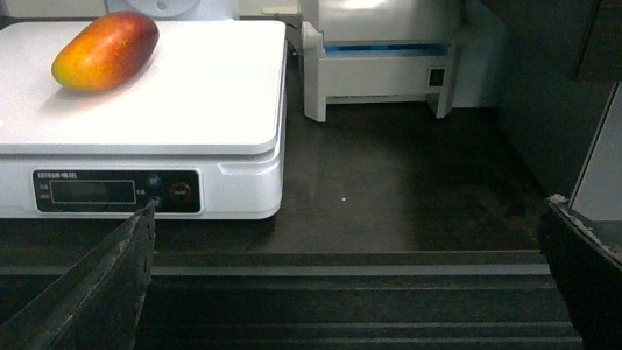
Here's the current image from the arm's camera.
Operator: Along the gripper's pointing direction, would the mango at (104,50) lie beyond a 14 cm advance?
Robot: yes
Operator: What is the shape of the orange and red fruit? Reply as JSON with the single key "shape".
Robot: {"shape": "oval"}
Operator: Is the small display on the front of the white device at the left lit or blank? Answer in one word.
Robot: Blank
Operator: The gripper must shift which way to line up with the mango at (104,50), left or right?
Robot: left
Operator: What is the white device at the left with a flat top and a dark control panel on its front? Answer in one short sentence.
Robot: It is a digital scale.
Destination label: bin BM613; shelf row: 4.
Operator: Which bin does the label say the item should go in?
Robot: Bin BM613
